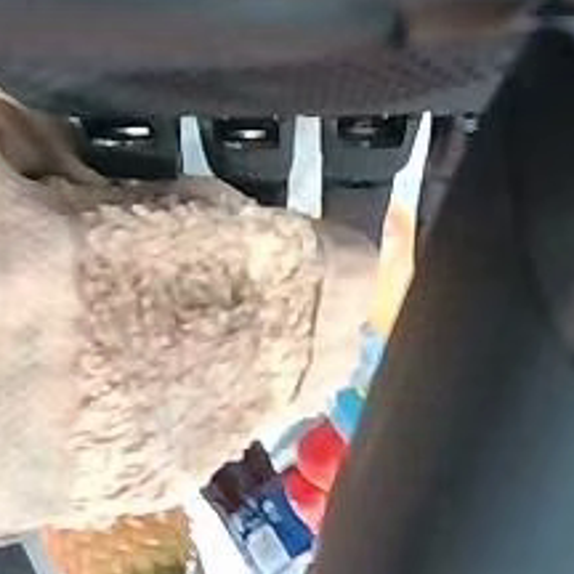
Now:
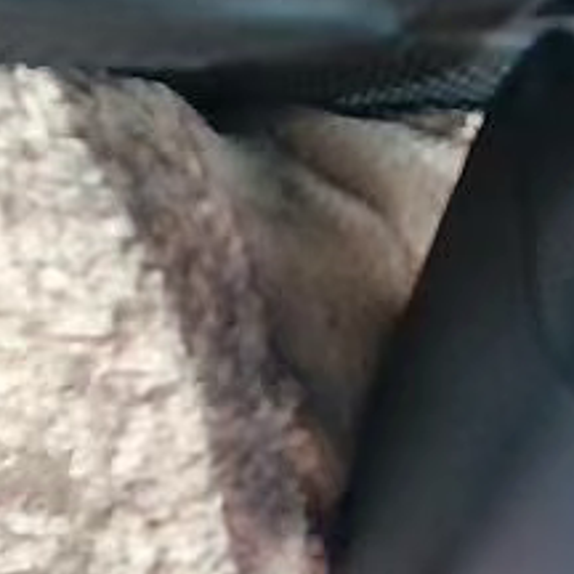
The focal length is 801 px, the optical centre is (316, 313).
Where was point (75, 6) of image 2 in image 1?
on the gripper
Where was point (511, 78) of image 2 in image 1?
on the gripper
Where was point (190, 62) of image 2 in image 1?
on the gripper
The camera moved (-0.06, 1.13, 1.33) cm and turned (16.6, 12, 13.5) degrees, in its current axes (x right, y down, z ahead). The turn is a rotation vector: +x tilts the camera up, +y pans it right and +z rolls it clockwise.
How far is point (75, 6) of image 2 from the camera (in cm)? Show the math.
Match in image 1: it moves with the camera, so can't triangulate
Depth by eye: about 6.2 cm
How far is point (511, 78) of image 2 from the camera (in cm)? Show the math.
Match in image 1: it moves with the camera, so can't triangulate
Depth by eye: about 6.5 cm
